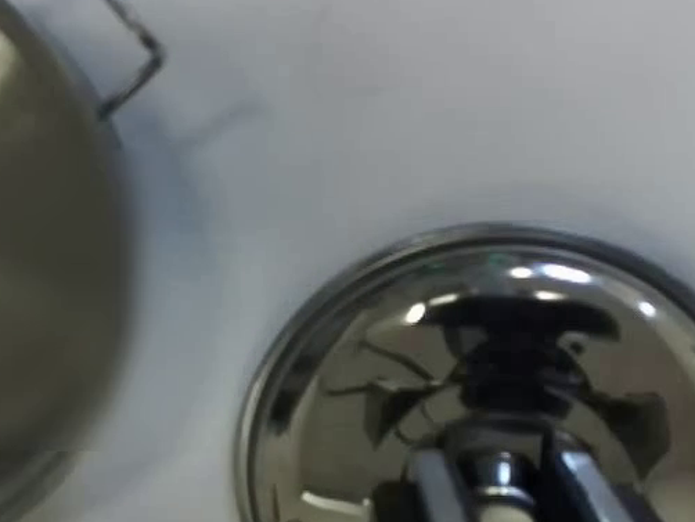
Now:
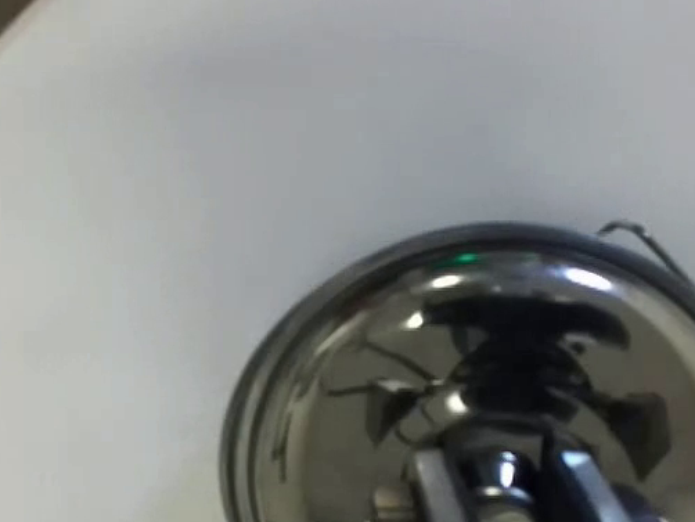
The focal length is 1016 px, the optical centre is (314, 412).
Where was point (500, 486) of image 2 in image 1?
moved
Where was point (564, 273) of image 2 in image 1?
moved
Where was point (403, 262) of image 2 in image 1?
moved
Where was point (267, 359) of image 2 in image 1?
moved
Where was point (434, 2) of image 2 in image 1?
out of view
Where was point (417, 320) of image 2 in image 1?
moved
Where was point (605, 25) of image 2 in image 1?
out of view
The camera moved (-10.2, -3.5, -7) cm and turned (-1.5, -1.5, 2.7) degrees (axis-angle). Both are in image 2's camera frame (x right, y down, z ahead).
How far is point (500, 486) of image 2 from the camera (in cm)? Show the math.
Same point in image 1: it moved, so can't triangulate
Depth ≈ 16.8 cm
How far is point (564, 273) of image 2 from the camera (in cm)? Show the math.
Same point in image 1: it moved, so can't triangulate
Depth ≈ 17.3 cm
